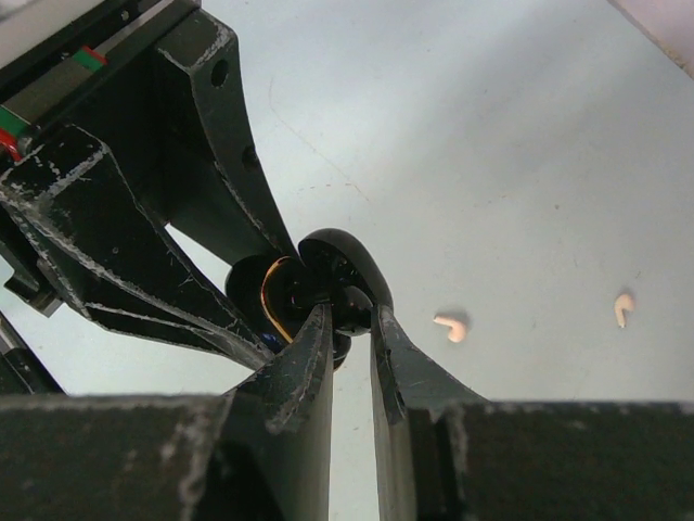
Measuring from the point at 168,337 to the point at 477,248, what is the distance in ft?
1.121

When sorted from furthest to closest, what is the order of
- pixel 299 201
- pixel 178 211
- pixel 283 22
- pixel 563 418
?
pixel 283 22 > pixel 299 201 > pixel 178 211 > pixel 563 418

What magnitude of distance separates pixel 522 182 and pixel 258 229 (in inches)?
15.06

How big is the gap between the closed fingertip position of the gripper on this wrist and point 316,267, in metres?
0.026

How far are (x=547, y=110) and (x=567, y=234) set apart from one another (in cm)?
14.2

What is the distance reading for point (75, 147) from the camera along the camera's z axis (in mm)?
101

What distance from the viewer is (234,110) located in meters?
0.140

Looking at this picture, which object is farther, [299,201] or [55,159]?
[299,201]

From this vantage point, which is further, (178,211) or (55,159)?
(178,211)

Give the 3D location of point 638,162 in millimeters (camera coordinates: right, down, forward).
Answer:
(315, -106, 496)

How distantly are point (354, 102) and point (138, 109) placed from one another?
376 mm

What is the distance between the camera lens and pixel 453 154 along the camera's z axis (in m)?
0.476

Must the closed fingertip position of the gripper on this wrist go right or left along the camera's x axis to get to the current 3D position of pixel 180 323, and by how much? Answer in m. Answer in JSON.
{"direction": "left", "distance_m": 0.059}

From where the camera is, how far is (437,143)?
478 millimetres

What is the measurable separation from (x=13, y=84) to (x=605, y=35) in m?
0.617

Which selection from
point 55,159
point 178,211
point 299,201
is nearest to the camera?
point 55,159

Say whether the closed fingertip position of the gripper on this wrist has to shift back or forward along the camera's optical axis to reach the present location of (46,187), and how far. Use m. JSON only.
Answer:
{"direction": "back", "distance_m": 0.053}

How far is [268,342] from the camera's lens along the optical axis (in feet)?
0.553

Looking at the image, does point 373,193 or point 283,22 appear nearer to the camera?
point 373,193

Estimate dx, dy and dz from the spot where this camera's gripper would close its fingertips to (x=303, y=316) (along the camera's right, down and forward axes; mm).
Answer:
(-17, 2, 13)

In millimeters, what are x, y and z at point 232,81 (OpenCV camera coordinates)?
(-33, -51, 134)

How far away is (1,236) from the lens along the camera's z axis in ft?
0.418

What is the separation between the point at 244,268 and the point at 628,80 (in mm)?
545

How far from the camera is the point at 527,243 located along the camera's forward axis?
45.9cm

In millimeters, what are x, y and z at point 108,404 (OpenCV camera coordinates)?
(-18, 11, 35)

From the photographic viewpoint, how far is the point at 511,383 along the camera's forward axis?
16.63 inches

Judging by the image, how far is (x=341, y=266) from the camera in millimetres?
163
